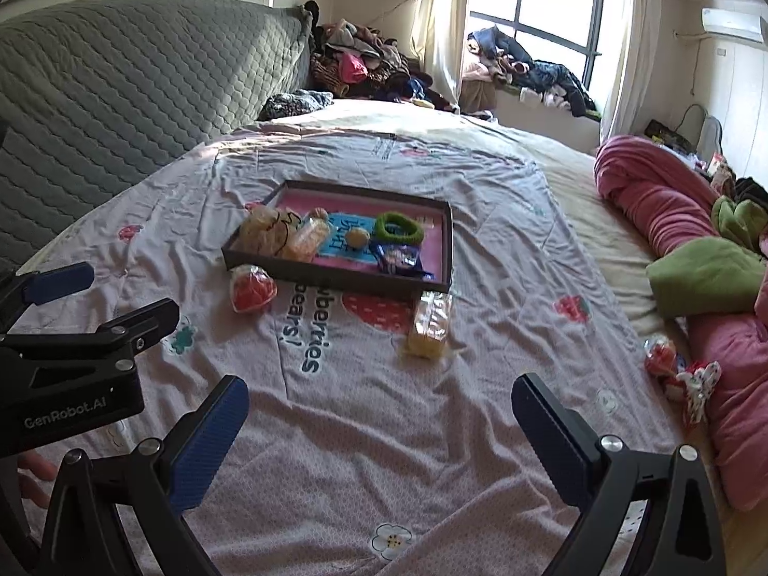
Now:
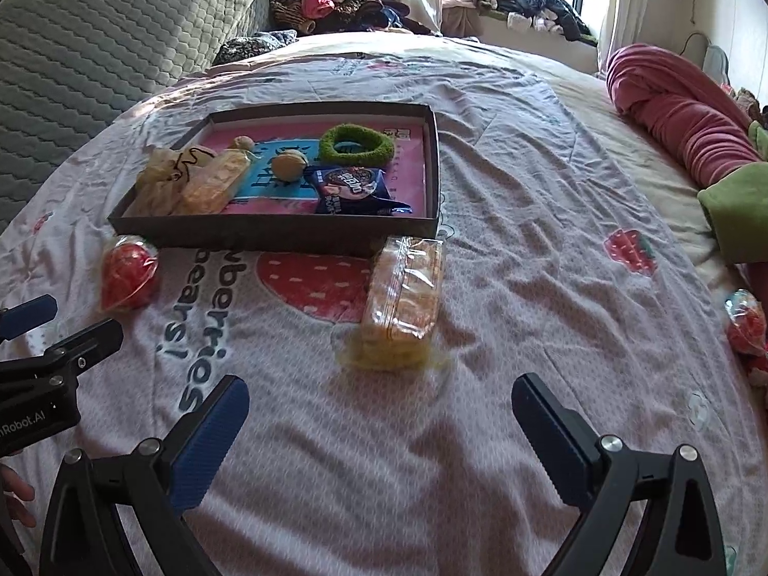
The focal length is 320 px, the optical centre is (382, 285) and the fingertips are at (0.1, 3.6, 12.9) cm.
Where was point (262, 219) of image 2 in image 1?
[349, 272]
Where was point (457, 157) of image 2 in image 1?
[463, 242]
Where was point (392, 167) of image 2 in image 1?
[422, 246]
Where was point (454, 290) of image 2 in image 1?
[456, 323]
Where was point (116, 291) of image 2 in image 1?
[252, 300]
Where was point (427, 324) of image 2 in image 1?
[443, 335]
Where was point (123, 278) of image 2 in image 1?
[258, 293]
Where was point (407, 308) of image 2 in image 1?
[434, 327]
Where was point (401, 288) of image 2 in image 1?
[431, 318]
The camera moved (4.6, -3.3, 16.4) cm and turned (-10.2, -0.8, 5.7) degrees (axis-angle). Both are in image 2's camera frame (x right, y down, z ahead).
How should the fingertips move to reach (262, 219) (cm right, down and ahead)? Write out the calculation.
In image 1: (349, 272)
Lens distortion: too large to triangulate
Depth ≈ 21.0 cm
Right of the camera ≈ -8.5 cm
Down from the camera ≈ -4.7 cm
Offset = (right, down, depth) − fingertips = (-8.5, -4.7, 21.0) − (0.1, 3.6, 12.9) = (-8.6, -8.3, 8.1) cm
Between the fingers? no
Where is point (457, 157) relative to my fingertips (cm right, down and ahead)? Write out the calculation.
In image 1: (463, 242)
Lens distortion: too large to triangulate
Depth ≈ 31.5 cm
Right of the camera ≈ 7.9 cm
Down from the camera ≈ -13.6 cm
Offset = (right, down, depth) − fingertips = (7.9, -13.6, 31.5) − (0.1, 3.6, 12.9) = (7.8, -17.2, 18.6) cm
Between the fingers? no
